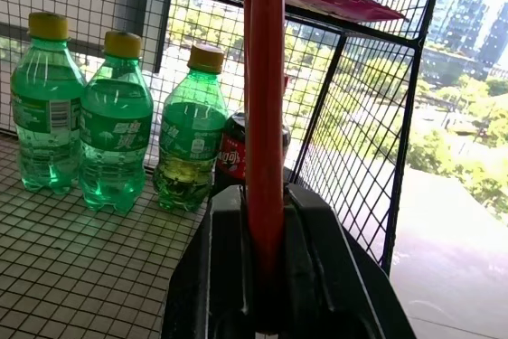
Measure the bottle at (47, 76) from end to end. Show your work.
Actual size ≈ 16.0 cm
Edges: (40, 188), (52, 13)
Apparent size = √((52 - 40)² + (188 - 13)²) = 175 px
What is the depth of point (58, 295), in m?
0.248
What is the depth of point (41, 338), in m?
0.216
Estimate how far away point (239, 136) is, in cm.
32.8
